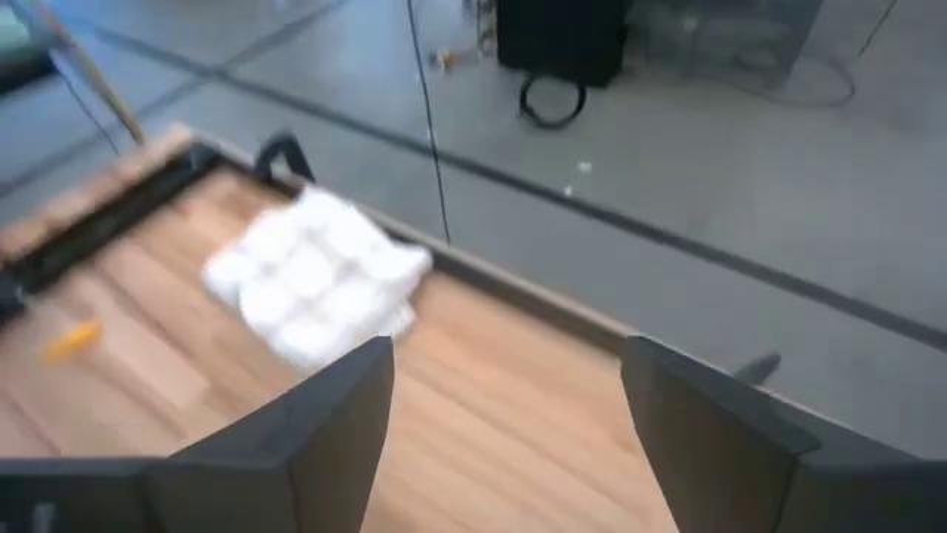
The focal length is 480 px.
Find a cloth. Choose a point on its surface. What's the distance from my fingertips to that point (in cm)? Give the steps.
Where the fingertips would meet: at (516, 350), depth ~ 10.9 cm
Cloth: at (317, 280), depth ~ 57.8 cm
Ahead = object depth - fingertip depth = 57.8 - 10.9 = 46.9 cm
Right of the fingertips ~ -19.4 cm
Down from the fingertips ~ -0.4 cm
Straight-line distance = sqrt(ahead**2 + right**2 + down**2) = sqrt(46.9**2 + (-19.4)**2 + (-0.4)**2) = 50.8 cm
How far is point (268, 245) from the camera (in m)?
0.607
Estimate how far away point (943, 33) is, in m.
2.497
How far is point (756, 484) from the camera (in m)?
0.064
